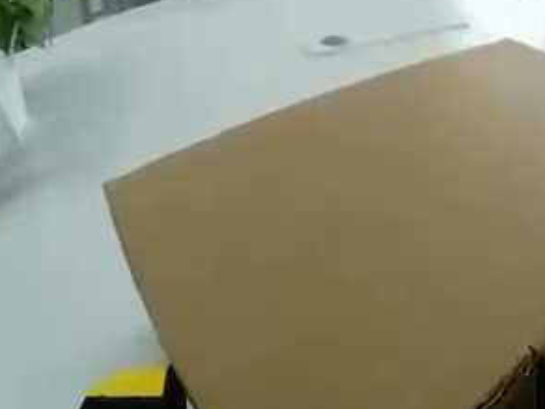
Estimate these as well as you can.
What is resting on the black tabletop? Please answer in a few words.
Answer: The tabletop is white, not black.
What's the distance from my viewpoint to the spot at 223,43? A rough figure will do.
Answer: Around 22 inches.
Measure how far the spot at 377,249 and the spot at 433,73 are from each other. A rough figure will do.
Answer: They're about 5 inches apart.
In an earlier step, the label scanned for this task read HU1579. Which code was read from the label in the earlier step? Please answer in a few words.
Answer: HU1579
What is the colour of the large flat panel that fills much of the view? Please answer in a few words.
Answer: Brown
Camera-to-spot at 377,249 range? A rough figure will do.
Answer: Around 5 inches.
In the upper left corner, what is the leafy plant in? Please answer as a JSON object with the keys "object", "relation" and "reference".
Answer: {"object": "leafy plant", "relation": "in", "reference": "white container"}
